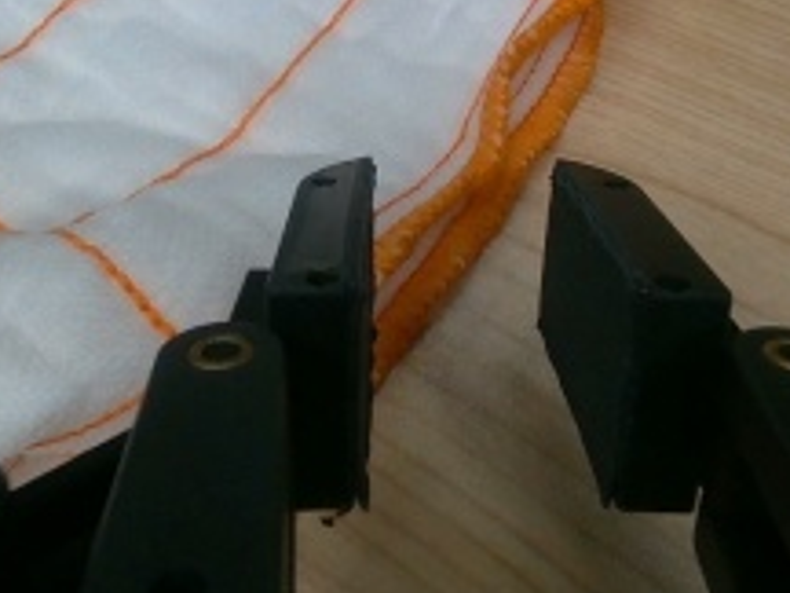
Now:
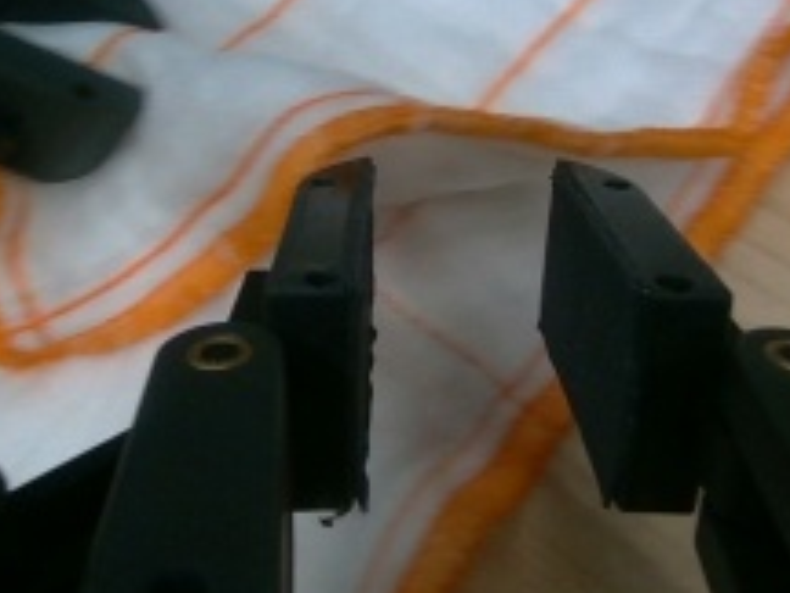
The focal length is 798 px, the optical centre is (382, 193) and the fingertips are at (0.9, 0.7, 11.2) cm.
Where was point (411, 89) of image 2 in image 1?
[169, 114]
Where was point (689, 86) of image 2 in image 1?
[438, 94]
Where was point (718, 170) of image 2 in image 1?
[476, 171]
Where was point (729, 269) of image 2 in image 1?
[488, 264]
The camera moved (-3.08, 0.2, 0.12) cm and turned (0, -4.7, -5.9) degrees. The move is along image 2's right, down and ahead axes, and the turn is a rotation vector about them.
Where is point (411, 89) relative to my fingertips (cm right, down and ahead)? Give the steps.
Match in image 1: (169, 114)
Lens distortion: small
Without the rotation = (169, 114) rotated by (0, 4.7, 5.9) degrees = (247, 98)
Disparity in x = 247 − 411 = -164 px
Pixels from centre = 247 − 382 = -135 px
Depth = (focal length × move right − pixels from centre × move ahead) / disparity = (798 × (-3.08) − (-135) × 0.12) / (-164) = (-2457.84 − (-16.2)) / (-164) = -2441.64 / (-164) = 14.9 cm
Right of the camera = (x − centre x) × depth / focal length = (411 − 382) × 14.9 / 798 = 0.5 cm
Down from the camera = (y − centre y) × depth / focal length = (89 − 193) × 14.9 / 798 = -1.9 cm
From the fingertips = (right, down, depth) − fingertips = (0.5, -1.9, 14.9) − (0.9, 0.7, 11.2) = (-0.4, -2.6, 3.7) cm
Between the fingers? no
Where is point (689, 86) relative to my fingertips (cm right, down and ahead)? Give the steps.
Match in image 1: (438, 94)
Lens distortion: small
Without the rotation = (438, 94) rotated by (0, 4.7, 5.9) degrees = (514, 103)
Disparity in x = 514 − 689 = -175 px
Pixels from centre = 514 − 382 = 132 px
Depth = (focal length × move right − pixels from centre × move ahead) / disparity = (798 × (-3.08) − 132 × 0.12) / (-175) = (-2457.84 − 15.84) / (-175) = -2473.68 / (-175) = 14.1 cm
Right of the camera = (x − centre x) × depth / focal length = (689 − 382) × 14.1 / 798 = 5.4 cm
Down from the camera = (y − centre y) × depth / focal length = (86 − 193) × 14.1 / 798 = -1.9 cm
From the fingertips = (right, down, depth) − fingertips = (5.4, -1.9, 14.1) − (0.9, 0.7, 11.2) = (4.5, -2.6, 2.9) cm
Between the fingers? no
